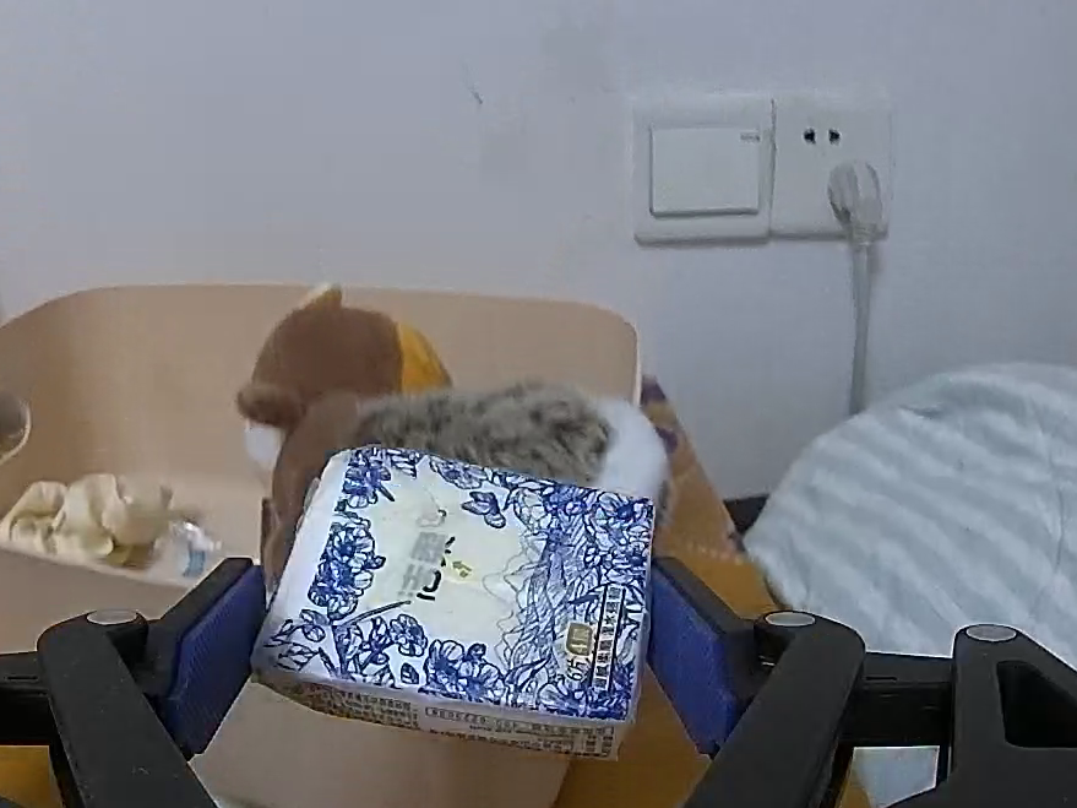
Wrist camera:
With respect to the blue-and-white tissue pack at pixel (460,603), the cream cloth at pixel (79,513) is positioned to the left in the frame.
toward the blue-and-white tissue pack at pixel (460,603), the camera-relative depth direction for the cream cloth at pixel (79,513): closer
